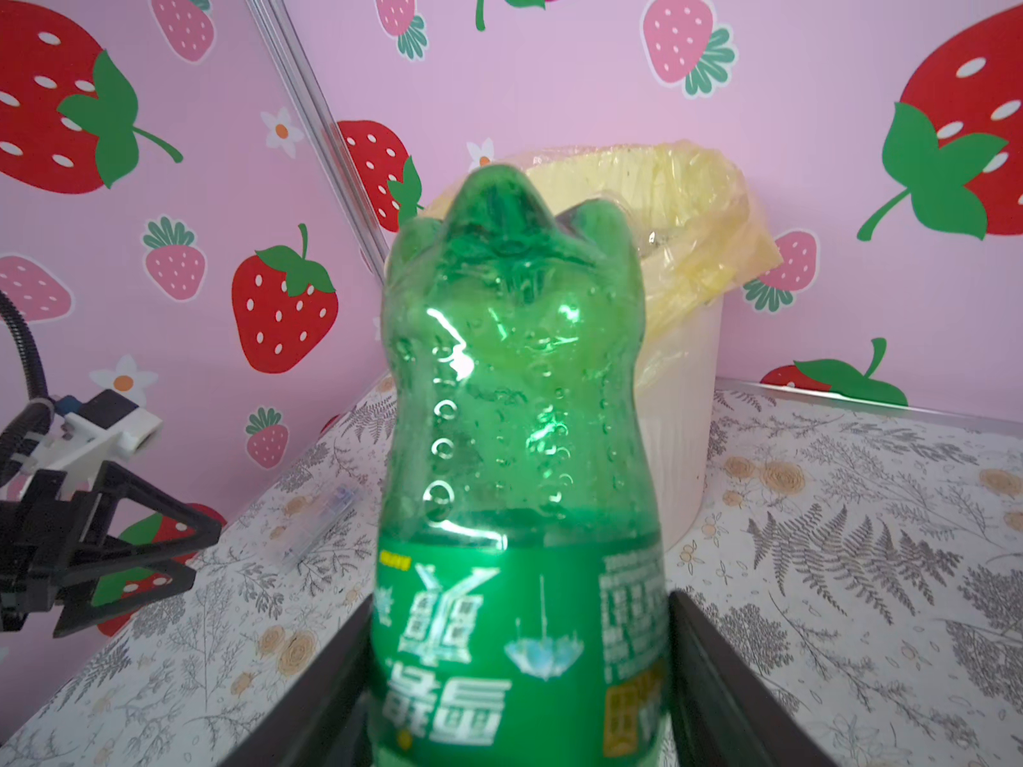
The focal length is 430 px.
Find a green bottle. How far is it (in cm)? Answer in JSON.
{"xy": [520, 597], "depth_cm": 6.6}
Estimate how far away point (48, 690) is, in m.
0.511
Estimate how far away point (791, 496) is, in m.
0.428
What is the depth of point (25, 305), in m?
0.458
